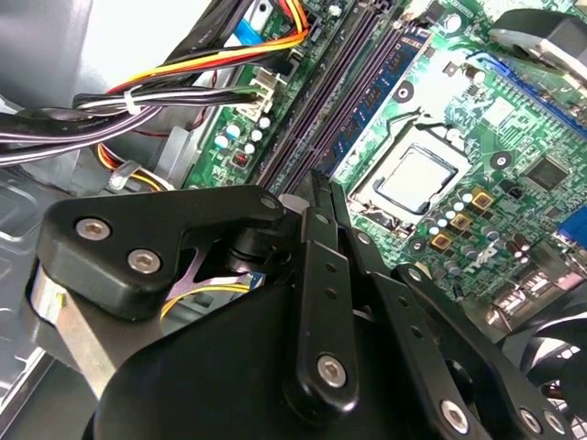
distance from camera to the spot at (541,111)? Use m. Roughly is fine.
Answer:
0.20 m
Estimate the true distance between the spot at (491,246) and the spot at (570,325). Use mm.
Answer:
65 mm
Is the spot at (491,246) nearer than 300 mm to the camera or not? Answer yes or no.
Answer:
yes
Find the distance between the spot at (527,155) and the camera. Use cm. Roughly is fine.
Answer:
21 cm
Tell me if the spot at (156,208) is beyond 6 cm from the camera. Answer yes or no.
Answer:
yes
